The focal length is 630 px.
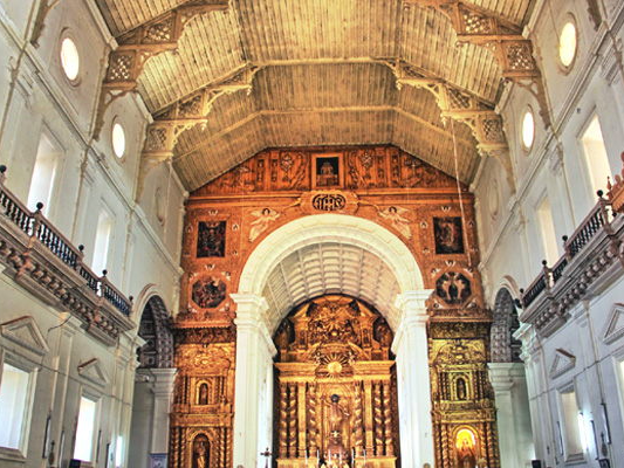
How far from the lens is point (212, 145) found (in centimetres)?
2202

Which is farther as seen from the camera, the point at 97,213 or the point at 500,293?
the point at 500,293

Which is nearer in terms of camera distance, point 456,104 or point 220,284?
point 456,104

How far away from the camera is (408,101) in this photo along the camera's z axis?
21.3 m

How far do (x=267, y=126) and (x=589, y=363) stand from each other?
47.7ft

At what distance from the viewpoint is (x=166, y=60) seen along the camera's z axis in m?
17.5

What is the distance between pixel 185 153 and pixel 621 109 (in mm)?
14221

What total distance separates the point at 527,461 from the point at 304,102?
14005 mm

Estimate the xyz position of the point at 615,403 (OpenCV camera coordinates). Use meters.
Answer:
(5.39, 3.01, 11.06)

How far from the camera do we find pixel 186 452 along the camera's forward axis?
20679 mm

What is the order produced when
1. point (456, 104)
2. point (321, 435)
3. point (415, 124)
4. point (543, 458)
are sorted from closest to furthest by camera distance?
point (543, 458), point (456, 104), point (415, 124), point (321, 435)

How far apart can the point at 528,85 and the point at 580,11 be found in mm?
2469

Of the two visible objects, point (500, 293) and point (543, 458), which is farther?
point (500, 293)

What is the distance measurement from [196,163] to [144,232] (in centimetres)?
441

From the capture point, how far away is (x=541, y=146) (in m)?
14.6

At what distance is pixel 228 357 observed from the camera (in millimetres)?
21384

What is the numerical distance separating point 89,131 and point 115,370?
5886mm

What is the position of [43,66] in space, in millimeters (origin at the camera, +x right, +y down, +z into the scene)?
(-5146, -3227, 12217)

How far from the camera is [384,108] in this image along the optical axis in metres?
21.9

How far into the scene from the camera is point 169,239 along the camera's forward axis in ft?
70.0

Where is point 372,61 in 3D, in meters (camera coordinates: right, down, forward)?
(1.88, -5.34, 19.43)

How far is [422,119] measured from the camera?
21418mm

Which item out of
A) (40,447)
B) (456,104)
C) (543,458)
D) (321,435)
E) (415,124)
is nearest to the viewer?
(40,447)
